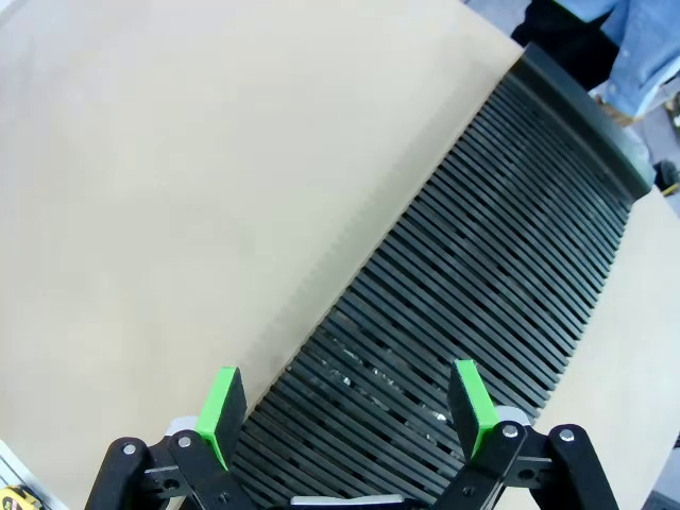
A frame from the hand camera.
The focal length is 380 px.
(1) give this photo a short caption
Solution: black slatted rack on a pale table
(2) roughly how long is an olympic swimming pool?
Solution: an olympic swimming pool is 50 metres long.
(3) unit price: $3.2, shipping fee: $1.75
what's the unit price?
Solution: $3.2
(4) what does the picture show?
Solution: a gripper with bright green fingertips is over a long black slatted object on a pale tabletop, with part of a person in blue at the top right corner.
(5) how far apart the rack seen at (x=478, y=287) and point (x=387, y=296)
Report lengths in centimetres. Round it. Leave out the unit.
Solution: 7
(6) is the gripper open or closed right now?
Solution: the gripper is open, with a wide gap between its fingers.
